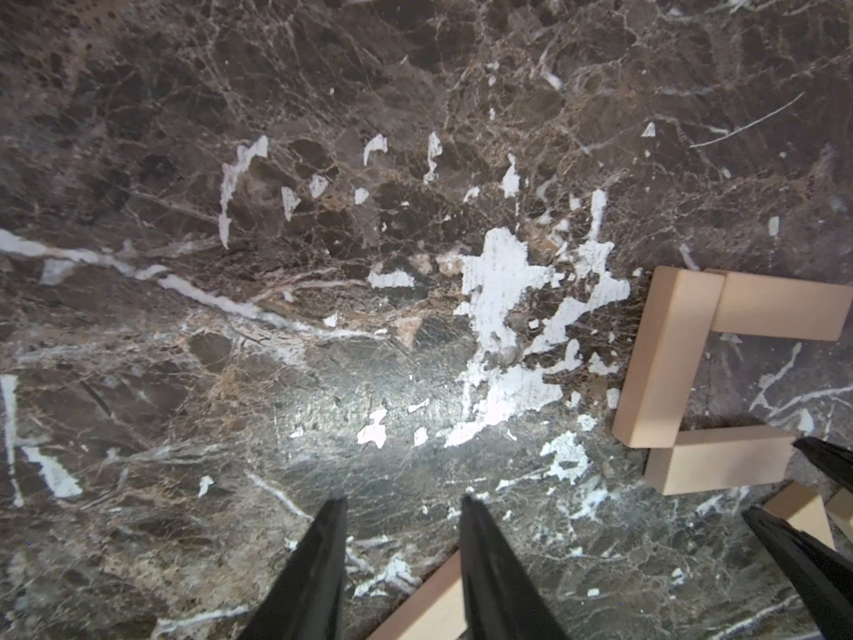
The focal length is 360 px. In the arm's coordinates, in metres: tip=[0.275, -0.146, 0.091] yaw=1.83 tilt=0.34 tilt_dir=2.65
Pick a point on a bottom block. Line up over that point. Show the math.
Bottom block: pixel (798, 506)
Going straight down, the gripper lands at: (366, 392)
Offset right in the image ≈ 0.278 m
Offset up in the image ≈ -0.098 m
Image right, in the arm's axes = (cos(yaw), sin(yaw)) = (cos(1.83), sin(1.83)) = (-0.256, 0.967)
Image up, in the arm's axes = (-sin(yaw), cos(yaw)) = (-0.967, -0.256)
Move = offset right × image right + offset up × image up = 0.278 × (-0.256, 0.967) + (-0.098) × (-0.967, -0.256) = (0.024, 0.294) m
Target = tip + move = (0.275, -0.146) + (0.024, 0.294) = (0.299, 0.148) m
Length of the move = √(0.024² + 0.294²) = 0.295 m
Lined up to begin with (within 0.02 m)? 0.295 ≥ 0.02, so no
